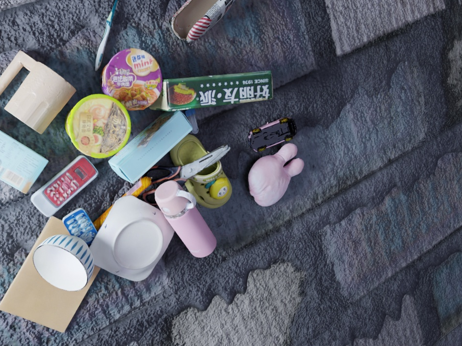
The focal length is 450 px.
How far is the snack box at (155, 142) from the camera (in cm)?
91.4
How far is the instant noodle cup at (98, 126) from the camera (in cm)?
83.6
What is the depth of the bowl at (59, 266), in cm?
86.3
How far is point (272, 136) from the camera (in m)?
1.038
